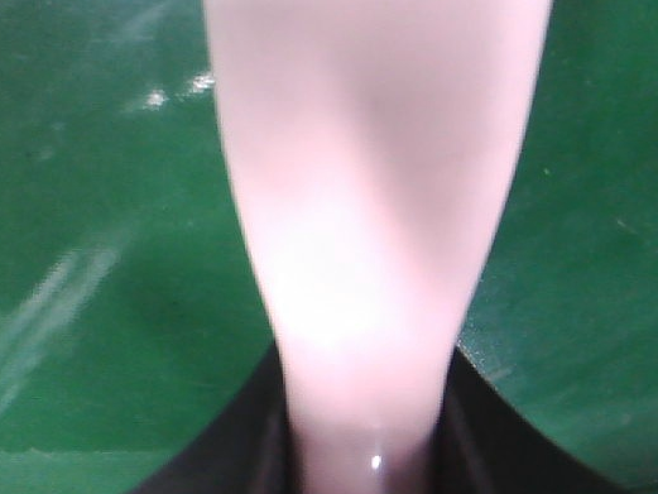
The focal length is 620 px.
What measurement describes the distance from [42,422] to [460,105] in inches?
6.24

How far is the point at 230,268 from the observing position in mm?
158

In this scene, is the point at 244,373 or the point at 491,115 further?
the point at 244,373

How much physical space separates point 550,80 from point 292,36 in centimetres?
7.2

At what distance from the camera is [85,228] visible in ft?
0.501

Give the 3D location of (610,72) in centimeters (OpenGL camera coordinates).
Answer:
(5.9, 3.7, -12.9)

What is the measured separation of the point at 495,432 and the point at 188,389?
11.8 centimetres

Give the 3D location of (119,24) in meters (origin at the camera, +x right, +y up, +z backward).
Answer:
(-0.043, 0.046, -0.130)

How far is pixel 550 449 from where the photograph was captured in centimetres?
8.0

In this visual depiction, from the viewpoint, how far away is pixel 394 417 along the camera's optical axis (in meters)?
0.090

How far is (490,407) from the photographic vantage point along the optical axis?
3.58 inches

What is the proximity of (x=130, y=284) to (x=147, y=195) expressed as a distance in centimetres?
2.7

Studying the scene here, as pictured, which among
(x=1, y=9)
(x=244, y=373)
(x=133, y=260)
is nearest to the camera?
(x=1, y=9)

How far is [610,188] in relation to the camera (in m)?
0.142

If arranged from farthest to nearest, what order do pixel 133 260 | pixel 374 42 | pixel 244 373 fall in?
1. pixel 244 373
2. pixel 133 260
3. pixel 374 42

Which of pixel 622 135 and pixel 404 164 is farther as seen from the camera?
pixel 622 135

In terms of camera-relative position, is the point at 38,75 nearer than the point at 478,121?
No

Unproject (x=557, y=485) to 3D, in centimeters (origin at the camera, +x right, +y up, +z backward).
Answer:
(2.6, -2.7, -7.1)

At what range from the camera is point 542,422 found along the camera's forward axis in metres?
0.182

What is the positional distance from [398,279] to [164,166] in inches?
3.01

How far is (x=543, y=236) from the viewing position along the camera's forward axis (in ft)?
0.488

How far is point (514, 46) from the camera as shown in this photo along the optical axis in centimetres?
9.1

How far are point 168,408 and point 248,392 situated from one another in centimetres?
10.0
